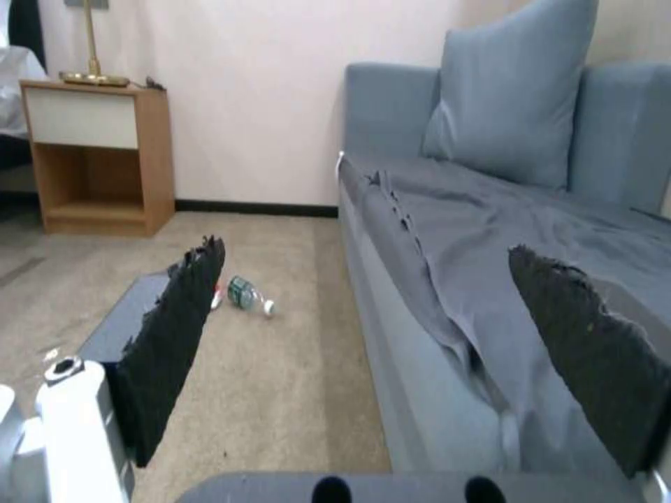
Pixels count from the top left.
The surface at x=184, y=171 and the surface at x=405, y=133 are 108.0 centimeters apart.
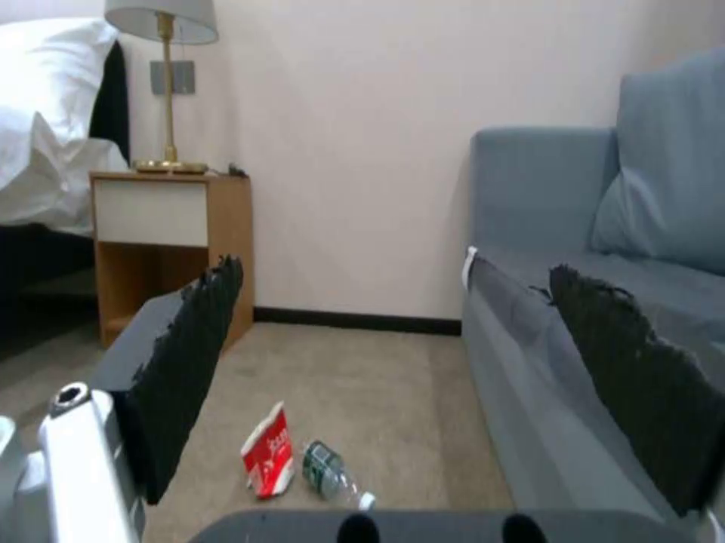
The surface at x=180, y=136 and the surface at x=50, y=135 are 50.8 centimeters apart.
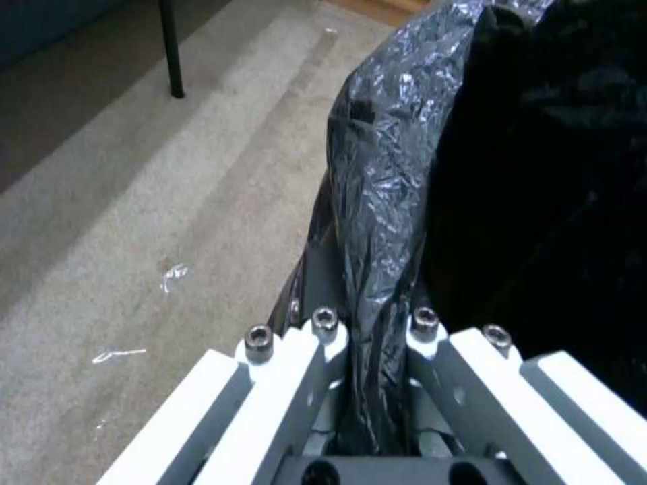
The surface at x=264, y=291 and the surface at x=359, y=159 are 41.1 centimeters apart.
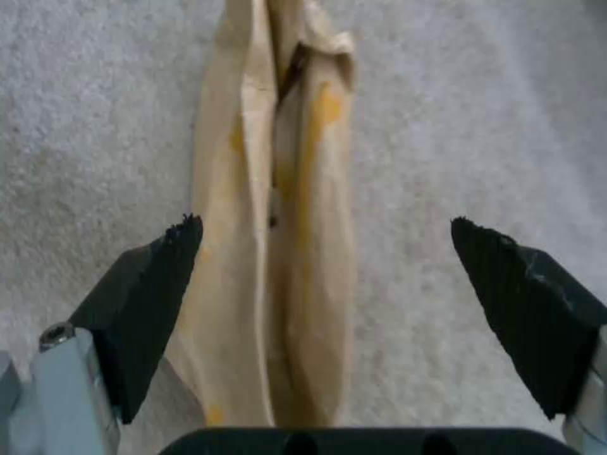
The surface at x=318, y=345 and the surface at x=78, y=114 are 16.3 centimeters apart.
